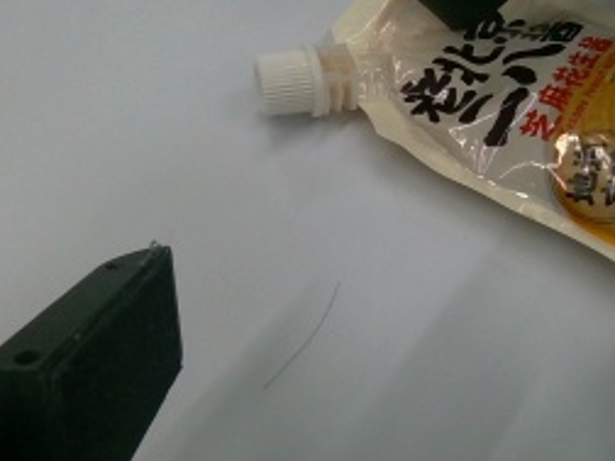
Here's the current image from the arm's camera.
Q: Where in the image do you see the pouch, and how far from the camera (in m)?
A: [613, 130], 0.131 m
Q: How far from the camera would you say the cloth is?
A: not visible
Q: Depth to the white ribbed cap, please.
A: ~0.150 m
